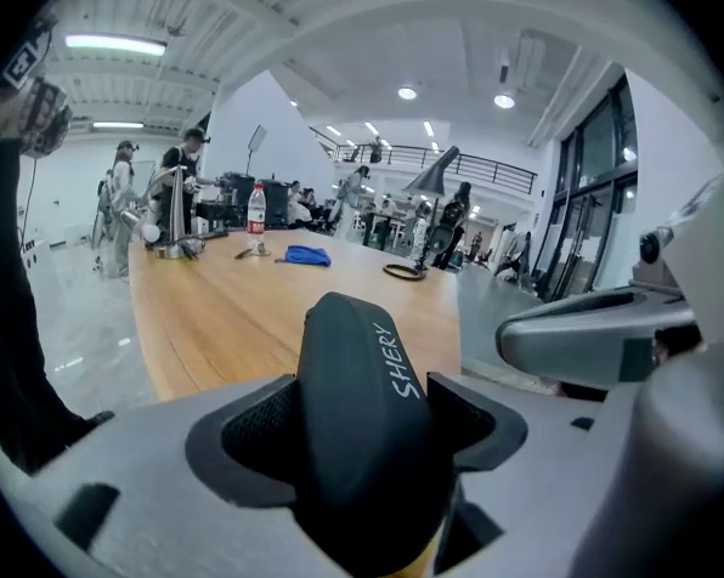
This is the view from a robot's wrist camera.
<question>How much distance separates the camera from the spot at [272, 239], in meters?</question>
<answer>Maybe 0.757 meters.</answer>
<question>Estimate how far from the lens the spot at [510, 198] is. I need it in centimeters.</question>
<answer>Somewhere near 452.1 centimeters.</answer>
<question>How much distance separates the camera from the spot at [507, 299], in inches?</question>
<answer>Estimated at 108.7 inches.</answer>
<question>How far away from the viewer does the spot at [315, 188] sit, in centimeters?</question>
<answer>It's roughly 468.7 centimeters from the lens.</answer>
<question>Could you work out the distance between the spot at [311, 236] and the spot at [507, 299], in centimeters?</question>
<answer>337.6 centimeters</answer>
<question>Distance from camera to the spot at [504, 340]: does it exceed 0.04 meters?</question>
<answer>Yes</answer>
